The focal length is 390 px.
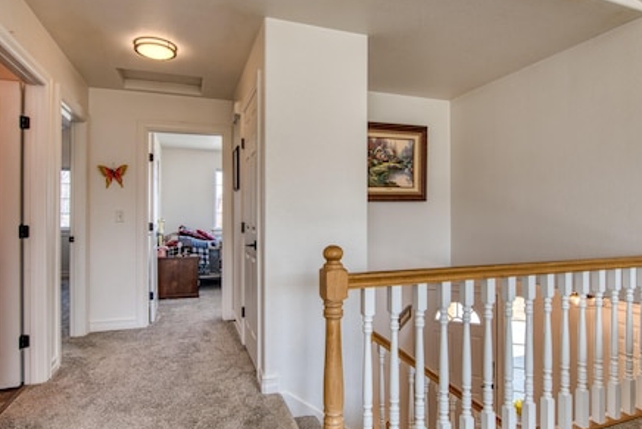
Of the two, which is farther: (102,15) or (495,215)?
(495,215)

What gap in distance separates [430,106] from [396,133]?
549 mm

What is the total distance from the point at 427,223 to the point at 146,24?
3.05 metres

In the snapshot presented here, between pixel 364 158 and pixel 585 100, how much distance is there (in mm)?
1640

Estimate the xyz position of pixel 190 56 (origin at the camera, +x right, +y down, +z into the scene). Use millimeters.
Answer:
(-1000, -1204, 3029)

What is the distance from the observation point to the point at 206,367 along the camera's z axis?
9.22 feet

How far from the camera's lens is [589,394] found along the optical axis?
6.99 feet

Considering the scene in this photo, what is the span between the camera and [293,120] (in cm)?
252

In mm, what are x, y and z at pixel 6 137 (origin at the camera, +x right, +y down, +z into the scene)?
(-2022, -489, 2518)

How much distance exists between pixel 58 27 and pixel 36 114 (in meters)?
0.58

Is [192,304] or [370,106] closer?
[370,106]

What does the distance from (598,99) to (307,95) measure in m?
2.00

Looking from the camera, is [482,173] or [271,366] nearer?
[271,366]

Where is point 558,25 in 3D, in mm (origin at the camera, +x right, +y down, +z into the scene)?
(1545, -1222, 2593)

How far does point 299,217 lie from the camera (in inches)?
99.3

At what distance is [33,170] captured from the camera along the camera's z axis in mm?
2555

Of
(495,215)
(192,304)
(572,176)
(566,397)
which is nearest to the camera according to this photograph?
(566,397)

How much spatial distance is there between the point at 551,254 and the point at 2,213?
154 inches

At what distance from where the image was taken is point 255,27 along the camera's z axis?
8.45 feet

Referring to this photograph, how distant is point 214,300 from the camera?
5163mm

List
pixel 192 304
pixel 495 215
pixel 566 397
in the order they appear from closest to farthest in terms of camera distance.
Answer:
pixel 566 397, pixel 495 215, pixel 192 304

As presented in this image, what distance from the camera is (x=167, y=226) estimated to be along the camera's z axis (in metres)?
7.51

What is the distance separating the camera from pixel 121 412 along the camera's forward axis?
2.16m
